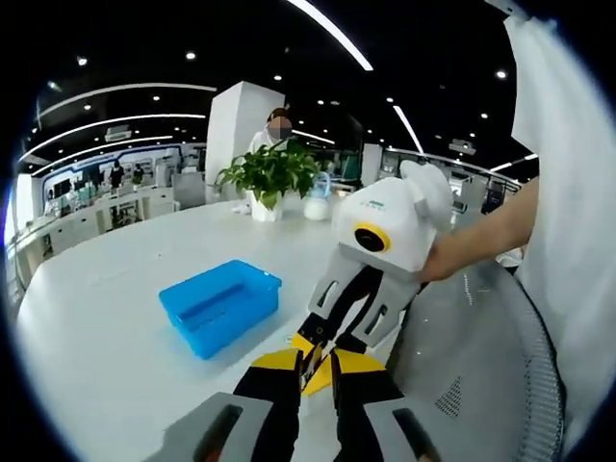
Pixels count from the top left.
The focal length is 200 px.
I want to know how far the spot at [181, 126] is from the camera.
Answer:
~3.25 m
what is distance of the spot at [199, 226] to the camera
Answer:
~0.70 m
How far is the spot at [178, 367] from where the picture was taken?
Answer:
~0.18 m
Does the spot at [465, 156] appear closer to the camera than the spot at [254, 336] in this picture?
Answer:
no
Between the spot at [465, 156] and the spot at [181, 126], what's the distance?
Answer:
~6.99 m
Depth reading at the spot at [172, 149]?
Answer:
~3.36 m
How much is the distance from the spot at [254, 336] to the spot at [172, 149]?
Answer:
~5.14 m
